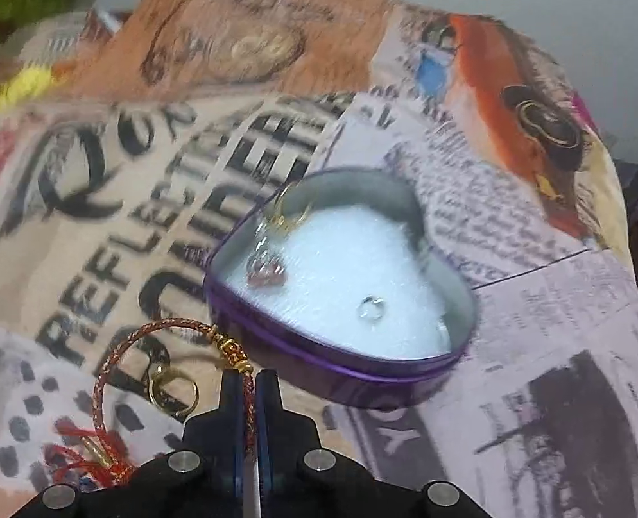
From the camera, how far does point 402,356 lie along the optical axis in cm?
13.3

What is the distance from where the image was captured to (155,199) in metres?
0.185

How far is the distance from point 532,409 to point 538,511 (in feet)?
0.146

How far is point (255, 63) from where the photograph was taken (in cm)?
43.8

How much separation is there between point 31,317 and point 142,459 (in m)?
0.072

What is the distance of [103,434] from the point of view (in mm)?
107

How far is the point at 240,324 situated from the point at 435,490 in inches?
3.48

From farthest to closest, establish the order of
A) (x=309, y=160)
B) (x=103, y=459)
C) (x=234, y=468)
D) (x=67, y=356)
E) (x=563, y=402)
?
(x=309, y=160) > (x=563, y=402) > (x=67, y=356) > (x=103, y=459) > (x=234, y=468)

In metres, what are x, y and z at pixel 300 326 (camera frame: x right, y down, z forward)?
(-0.006, 0.023, 0.132)

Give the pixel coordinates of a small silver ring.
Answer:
(371,308)

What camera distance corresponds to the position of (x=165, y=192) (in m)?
0.190

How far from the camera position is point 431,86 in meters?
0.455

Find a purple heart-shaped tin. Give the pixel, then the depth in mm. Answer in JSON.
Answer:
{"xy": [382, 367], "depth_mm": 120}

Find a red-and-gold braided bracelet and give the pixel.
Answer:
(124, 355)

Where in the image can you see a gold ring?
(173, 390)

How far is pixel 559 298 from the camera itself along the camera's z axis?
0.191 metres

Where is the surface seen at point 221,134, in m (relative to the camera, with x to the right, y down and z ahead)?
(-0.053, -0.072, 0.214)

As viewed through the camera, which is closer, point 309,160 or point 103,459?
point 103,459

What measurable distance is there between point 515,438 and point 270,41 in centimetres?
49.4

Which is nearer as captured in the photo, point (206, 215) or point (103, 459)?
point (103, 459)

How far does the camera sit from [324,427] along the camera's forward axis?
0.426 feet
